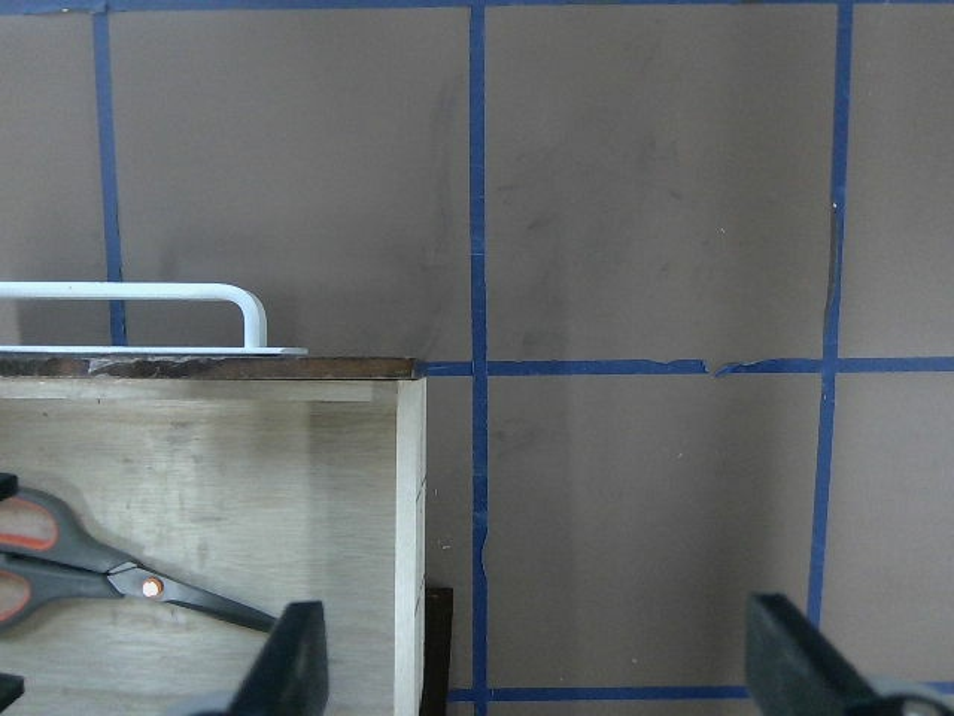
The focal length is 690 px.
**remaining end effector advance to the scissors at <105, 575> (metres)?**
Roughly 0.19 metres

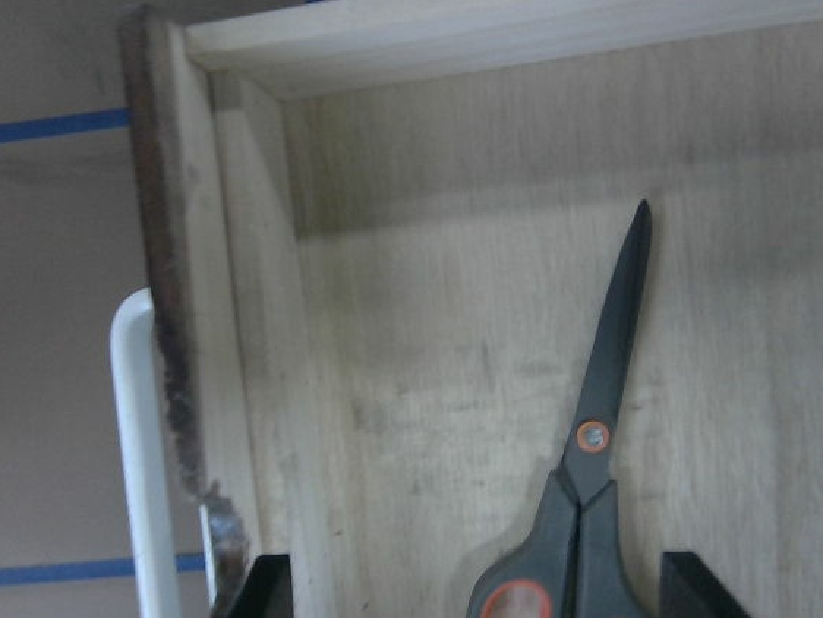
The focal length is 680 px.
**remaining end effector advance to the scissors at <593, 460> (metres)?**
Roughly 0.07 metres

